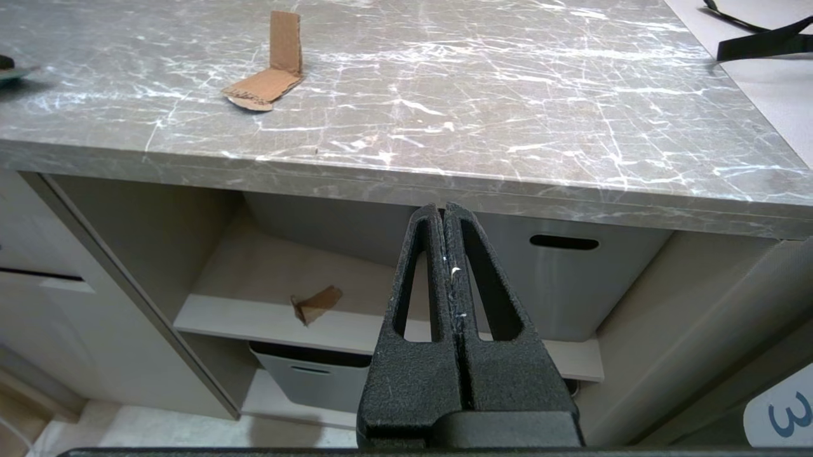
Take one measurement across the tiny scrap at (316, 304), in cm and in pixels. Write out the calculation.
Physical size: about 8.4 cm
Edge pixels: (295, 312), (342, 296)
Size in pixels = sqrt((342 - 295)^2 + (312 - 296)^2) = 50 px
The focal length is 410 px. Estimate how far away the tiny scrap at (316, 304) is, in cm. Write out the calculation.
Distance = focal length * physical size / size in pixels = 410 * 8.4 / 50 = 68.9 cm
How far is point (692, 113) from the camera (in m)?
0.378
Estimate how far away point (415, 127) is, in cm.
35.8
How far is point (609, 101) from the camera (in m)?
0.388
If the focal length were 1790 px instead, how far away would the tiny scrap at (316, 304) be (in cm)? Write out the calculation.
Distance = focal length * physical size / size in pixels = 1790 * 8.4 / 50 = 300.7 cm
